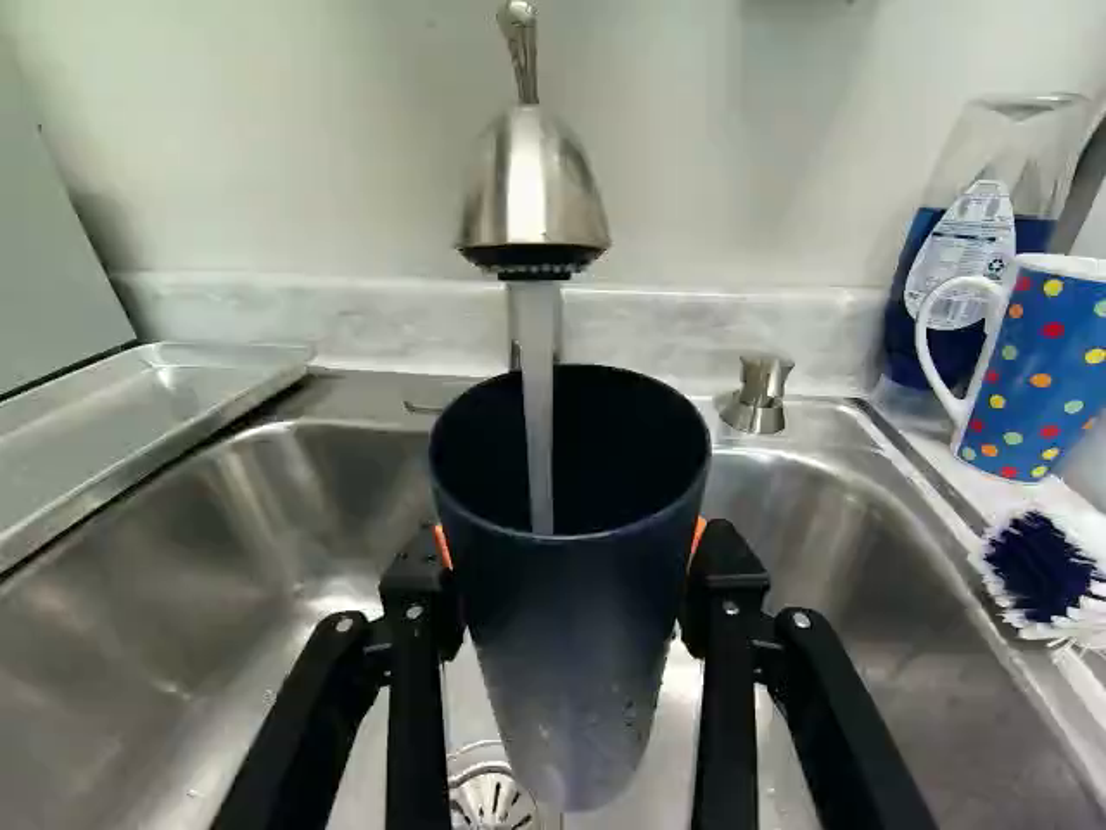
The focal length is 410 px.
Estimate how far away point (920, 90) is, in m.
0.315
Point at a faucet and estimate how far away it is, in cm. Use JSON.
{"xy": [754, 407], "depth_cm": 35.2}
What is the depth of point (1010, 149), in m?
0.290
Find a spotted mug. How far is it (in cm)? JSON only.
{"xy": [1034, 398], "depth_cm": 26.1}
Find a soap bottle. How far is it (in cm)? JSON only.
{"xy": [996, 191], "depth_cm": 28.0}
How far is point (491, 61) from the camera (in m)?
0.345
